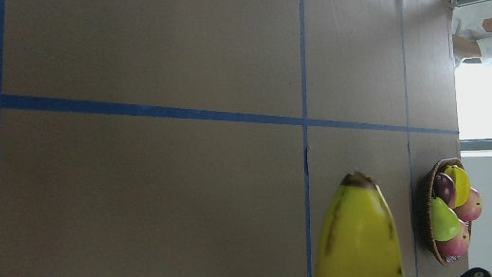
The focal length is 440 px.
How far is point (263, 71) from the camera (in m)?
0.559
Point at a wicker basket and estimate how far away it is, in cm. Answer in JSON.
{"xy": [423, 218], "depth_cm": 93.8}
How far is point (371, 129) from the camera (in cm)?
80.3
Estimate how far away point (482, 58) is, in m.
2.275
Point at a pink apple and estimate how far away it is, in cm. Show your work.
Position in the image: (454, 247)
Edge pixels: (442, 254), (469, 231)
Size in the image = √((469 - 442)² + (254 - 231)²) = 35 px
Real size ≈ 7.9 cm
Depth = focal length · real size / size in the image = 440 · 7.9 / 35 = 99.3 cm
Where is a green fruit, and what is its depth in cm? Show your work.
Position in the image: (444, 220)
Edge pixels: (446, 204), (446, 240)
Size in the image = 240 - 204 = 36 px
Real size ≈ 7.1 cm
Depth = focal length · real size / size in the image = 440 · 7.1 / 36 = 86.8 cm
